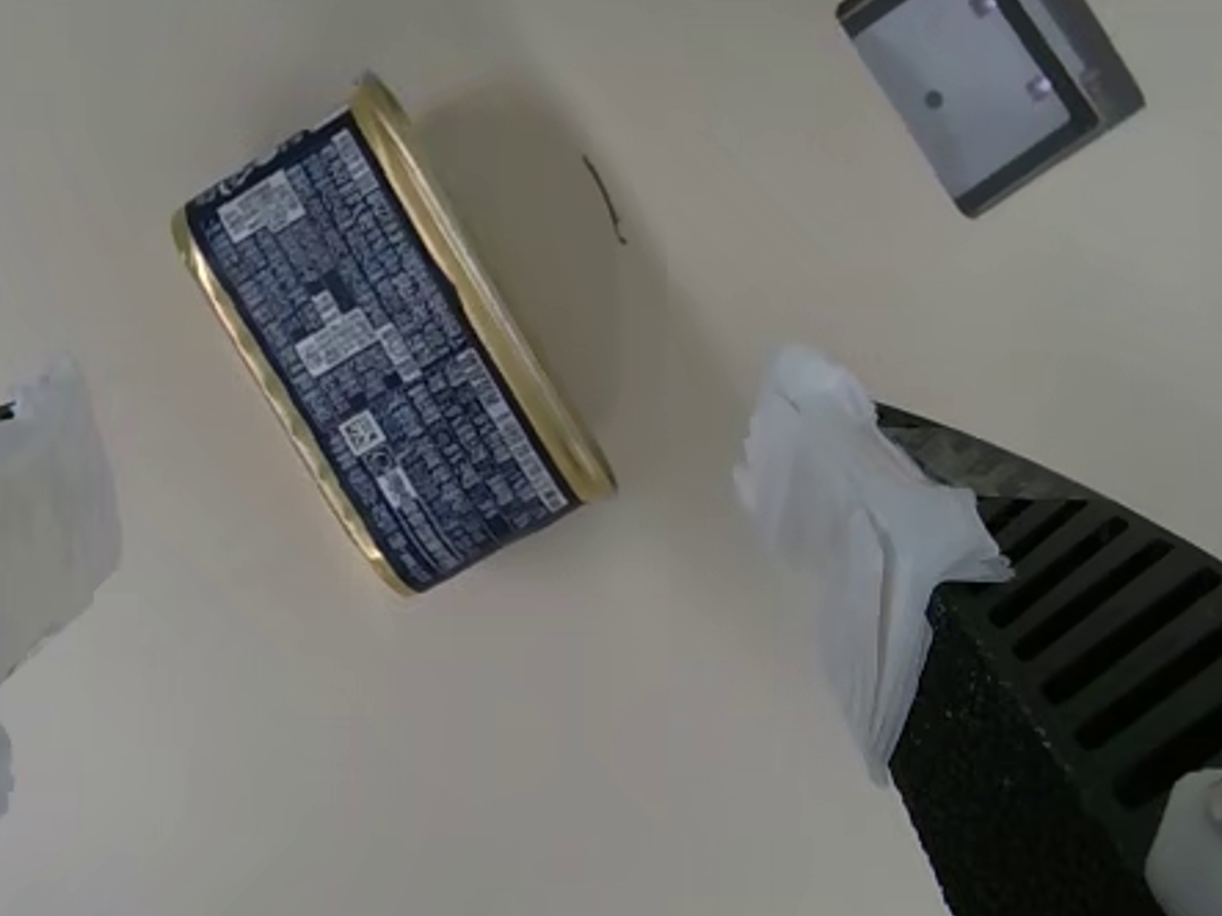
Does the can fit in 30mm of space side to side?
no
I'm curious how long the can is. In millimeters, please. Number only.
90
